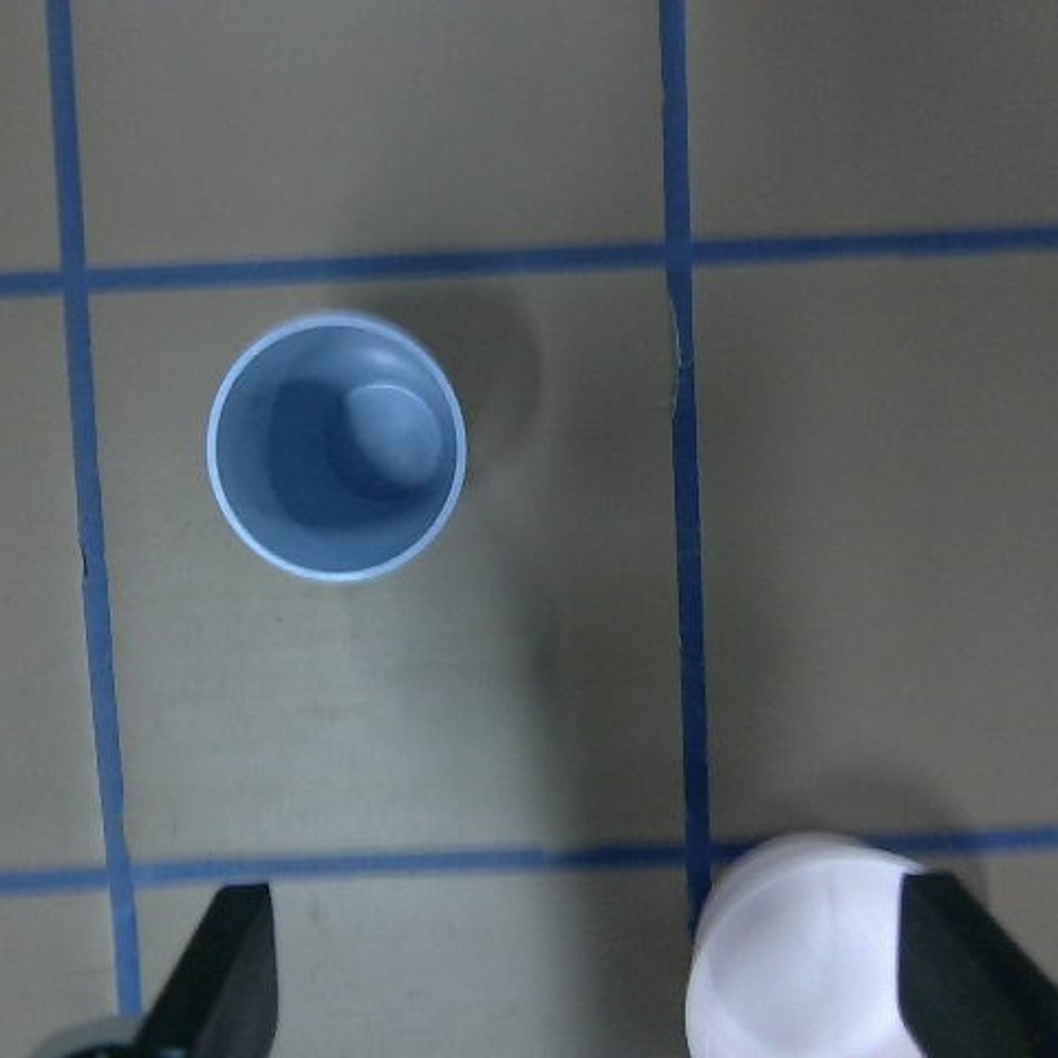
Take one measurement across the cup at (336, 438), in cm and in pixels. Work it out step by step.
Actual span ≈ 8.6 cm
Endpoints: (336, 311), (336, 580)
Apparent span = 580 - 311 = 269 px
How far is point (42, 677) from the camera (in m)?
0.405
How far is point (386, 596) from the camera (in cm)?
40.1
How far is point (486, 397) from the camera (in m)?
0.391
